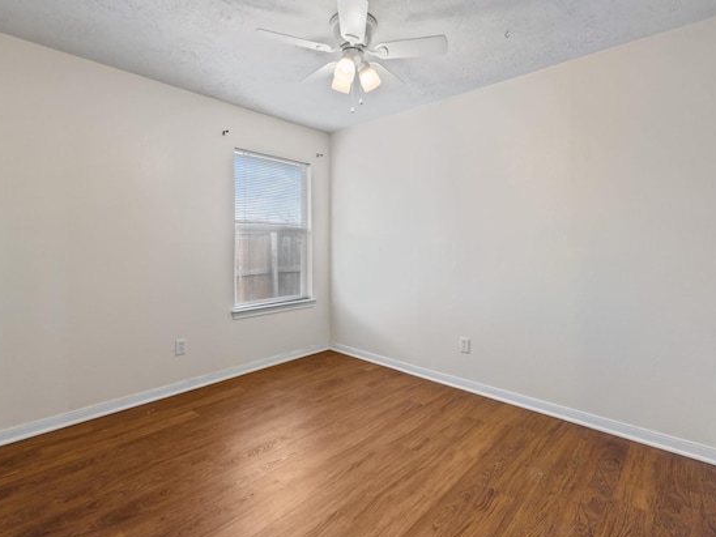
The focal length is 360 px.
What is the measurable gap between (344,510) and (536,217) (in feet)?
7.34

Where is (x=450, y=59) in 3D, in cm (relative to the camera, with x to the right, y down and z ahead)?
(62, -140, 238)

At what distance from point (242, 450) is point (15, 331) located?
160 cm

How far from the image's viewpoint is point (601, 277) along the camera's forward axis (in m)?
2.32

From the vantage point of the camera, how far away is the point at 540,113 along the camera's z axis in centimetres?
255

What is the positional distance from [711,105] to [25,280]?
415cm

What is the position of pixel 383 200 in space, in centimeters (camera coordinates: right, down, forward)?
(26, -68, 354)

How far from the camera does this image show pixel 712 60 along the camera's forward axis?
76.5 inches

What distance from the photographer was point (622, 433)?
227cm

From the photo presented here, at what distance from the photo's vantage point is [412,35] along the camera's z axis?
210cm

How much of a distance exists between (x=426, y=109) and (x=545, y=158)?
1.14 metres

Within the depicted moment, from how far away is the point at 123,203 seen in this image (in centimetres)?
261

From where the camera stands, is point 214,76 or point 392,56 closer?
point 392,56

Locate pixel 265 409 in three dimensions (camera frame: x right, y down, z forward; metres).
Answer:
(-0.68, 1.05, 2.64)

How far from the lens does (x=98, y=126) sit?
2.48 metres

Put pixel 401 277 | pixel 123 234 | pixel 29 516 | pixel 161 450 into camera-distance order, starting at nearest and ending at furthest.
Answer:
pixel 29 516, pixel 161 450, pixel 123 234, pixel 401 277

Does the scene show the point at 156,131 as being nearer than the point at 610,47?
No

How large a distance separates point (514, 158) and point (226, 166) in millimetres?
2400

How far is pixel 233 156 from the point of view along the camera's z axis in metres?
3.21

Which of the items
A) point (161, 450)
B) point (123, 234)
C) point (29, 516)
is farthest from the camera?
point (123, 234)

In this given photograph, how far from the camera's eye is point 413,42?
1833 mm

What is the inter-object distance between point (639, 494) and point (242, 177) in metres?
3.52

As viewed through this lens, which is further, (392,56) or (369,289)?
(369,289)
